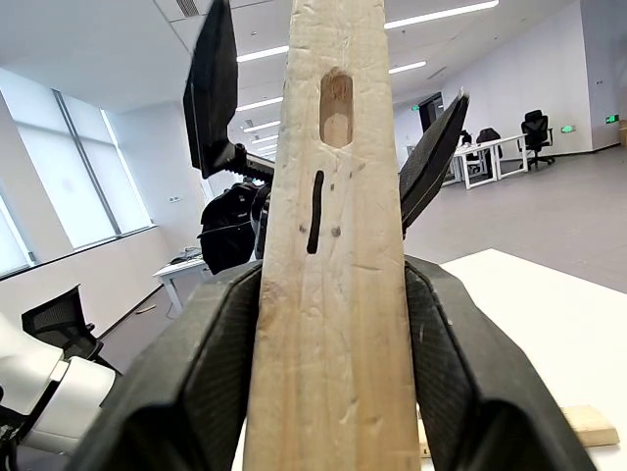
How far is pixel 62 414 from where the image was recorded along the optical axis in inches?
9.62

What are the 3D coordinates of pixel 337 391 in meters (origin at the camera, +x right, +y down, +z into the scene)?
(0.003, 0.033, 0.069)

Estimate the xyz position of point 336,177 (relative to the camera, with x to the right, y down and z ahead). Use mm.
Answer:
(3, -21, 87)

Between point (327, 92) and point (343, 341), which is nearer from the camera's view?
point (343, 341)

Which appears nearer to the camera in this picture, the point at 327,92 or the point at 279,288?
the point at 279,288

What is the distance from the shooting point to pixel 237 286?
0.071 metres

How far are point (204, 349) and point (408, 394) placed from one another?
0.152ft

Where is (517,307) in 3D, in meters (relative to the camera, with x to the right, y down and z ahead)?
(0.344, 0.104, 0.539)

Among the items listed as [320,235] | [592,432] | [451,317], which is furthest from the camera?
[592,432]

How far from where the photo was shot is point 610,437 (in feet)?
0.901

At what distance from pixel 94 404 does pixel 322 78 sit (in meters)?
0.322

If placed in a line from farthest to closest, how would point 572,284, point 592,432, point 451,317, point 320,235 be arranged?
1. point 572,284
2. point 592,432
3. point 320,235
4. point 451,317

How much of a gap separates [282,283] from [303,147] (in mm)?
42

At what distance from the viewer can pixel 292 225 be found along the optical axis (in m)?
0.082

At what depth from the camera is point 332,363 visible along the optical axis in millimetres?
71

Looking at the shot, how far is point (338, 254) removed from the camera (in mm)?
79

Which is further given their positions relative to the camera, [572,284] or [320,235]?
[572,284]

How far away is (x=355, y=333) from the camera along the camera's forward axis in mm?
73

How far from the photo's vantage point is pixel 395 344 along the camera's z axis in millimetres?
73

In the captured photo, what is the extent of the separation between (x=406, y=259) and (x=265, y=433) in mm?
55

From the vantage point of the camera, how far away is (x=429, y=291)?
6.8cm

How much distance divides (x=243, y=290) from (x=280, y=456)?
37mm
